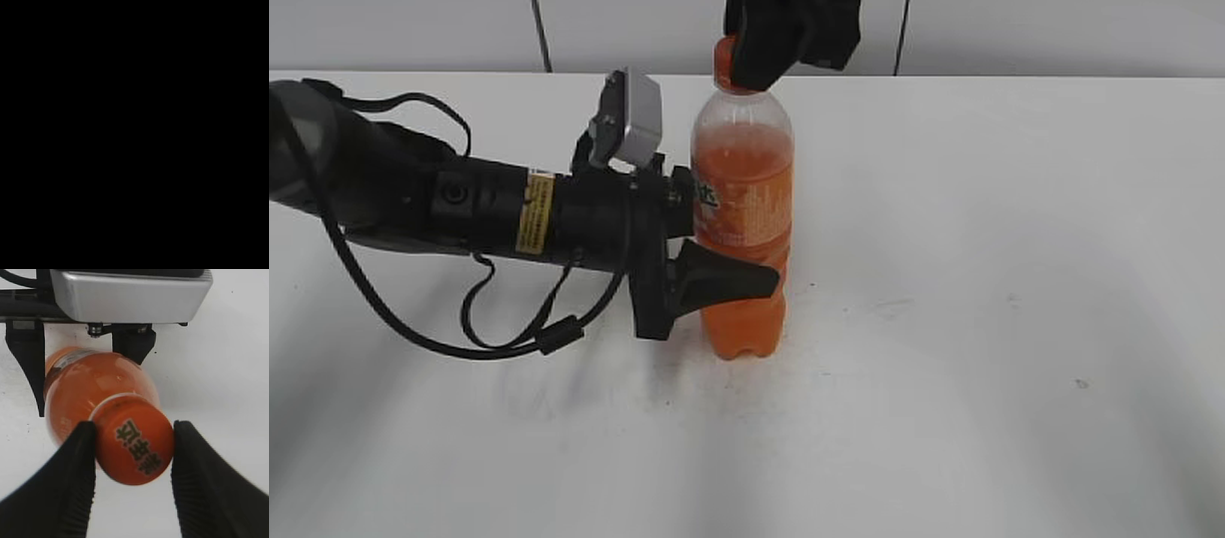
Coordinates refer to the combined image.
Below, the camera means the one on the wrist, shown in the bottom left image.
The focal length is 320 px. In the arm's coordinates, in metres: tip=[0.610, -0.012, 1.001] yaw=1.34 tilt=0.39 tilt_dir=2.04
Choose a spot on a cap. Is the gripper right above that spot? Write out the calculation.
Cap: pixel (135, 446)
Where the gripper would land: (135, 448)
Offset right in the image ≈ -0.003 m
Offset up in the image ≈ 0.005 m
Image right, in the arm's axes = (cos(yaw), sin(yaw)) = (cos(1.34), sin(1.34)) = (0.229, 0.973)
Image up, in the arm's axes = (-sin(yaw), cos(yaw)) = (-0.973, 0.229)
Move = offset right × image right + offset up × image up = -0.003 × (0.229, 0.973) + 0.005 × (-0.973, 0.229) = (-0.006, -0.002) m
Goal = tip + move = (0.610, -0.012) + (-0.006, -0.002) = (0.604, -0.014) m
Distance to move = √((-0.006)² + (-0.002)²) = 0.006 m
Lined up (within 0.02 m)? 0.006 < 0.02, so yes
